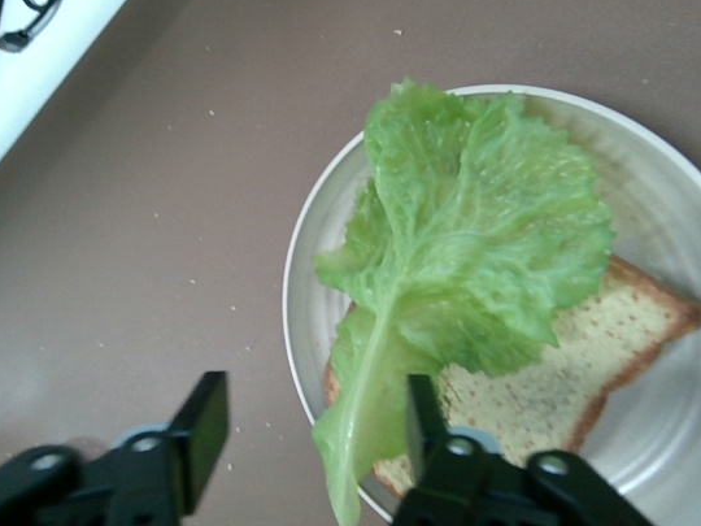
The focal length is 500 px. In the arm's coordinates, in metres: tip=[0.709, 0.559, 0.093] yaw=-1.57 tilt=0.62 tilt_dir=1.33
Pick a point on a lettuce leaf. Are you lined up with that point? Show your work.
Lettuce leaf: at (480, 234)
Going straight down, the gripper lands at: (386, 367)
Offset right in the picture ≈ 0.036 m
Offset up in the picture ≈ 0.052 m
Picture right, in the arm's axes = (cos(yaw), sin(yaw)) = (cos(-1.57), sin(-1.57)) = (0.001, -1.000)
Picture up, in the arm's axes = (-sin(yaw), cos(yaw)) = (1.000, 0.001)
Move = offset right × picture right + offset up × picture up = 0.036 × (0.001, -1.000) + 0.052 × (1.000, 0.001) = (0.052, -0.036) m
Goal = tip + move = (0.709, 0.559) + (0.052, -0.036) = (0.761, 0.523) m
Length of the move = √(0.052² + (-0.036)²) = 0.063 m
Lined up (within 0.02 m)? 0.063 ≥ 0.02, so no
